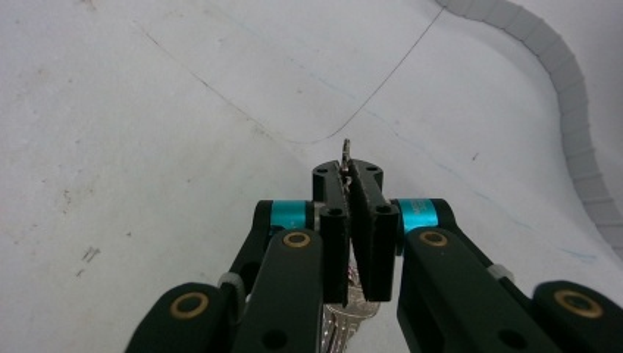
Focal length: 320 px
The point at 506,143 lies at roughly 14 centimeters from the camera.
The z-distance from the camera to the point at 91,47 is 18 centimeters.
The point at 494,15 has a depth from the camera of 15 centimeters.
